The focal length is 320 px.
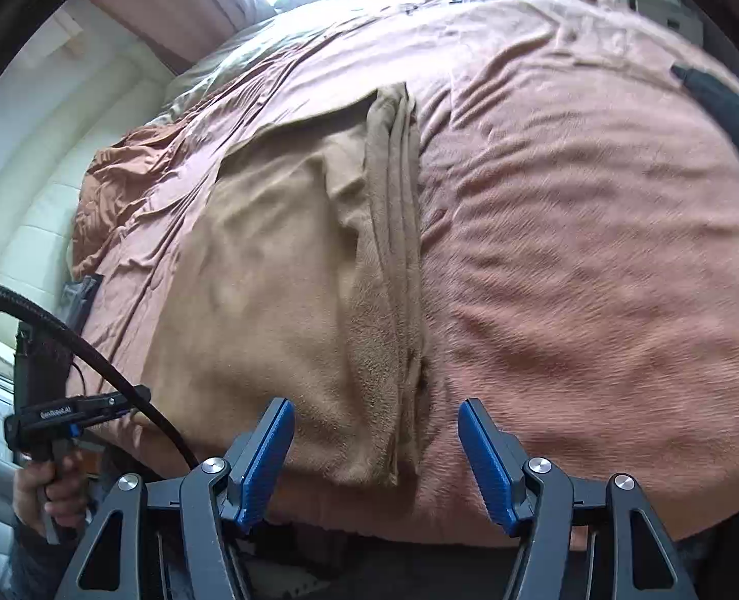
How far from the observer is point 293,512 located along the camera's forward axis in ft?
0.583

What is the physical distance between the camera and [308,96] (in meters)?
0.450

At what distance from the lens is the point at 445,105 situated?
0.919 feet

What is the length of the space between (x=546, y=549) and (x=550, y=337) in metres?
0.124

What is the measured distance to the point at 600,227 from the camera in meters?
0.166

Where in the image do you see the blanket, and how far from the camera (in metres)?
[585,260], 0.160 metres

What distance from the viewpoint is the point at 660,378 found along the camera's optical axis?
111mm

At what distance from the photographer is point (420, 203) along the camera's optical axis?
23.1 cm

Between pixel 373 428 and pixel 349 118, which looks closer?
pixel 373 428

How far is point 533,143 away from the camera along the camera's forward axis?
21.5 centimetres

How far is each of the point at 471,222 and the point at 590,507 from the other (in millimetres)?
182

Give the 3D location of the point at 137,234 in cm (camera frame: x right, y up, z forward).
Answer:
(-51.1, 15.5, 58.6)

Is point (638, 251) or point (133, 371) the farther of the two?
point (133, 371)

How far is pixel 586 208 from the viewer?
0.579ft

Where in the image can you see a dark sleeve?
[738, 112]

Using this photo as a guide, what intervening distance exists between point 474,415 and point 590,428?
0.243 feet

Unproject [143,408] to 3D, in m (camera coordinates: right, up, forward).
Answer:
(-0.166, -0.075, 0.189)

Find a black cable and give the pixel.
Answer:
(99, 367)

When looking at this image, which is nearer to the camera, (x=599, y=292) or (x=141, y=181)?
(x=599, y=292)

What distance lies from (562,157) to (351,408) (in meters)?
0.230
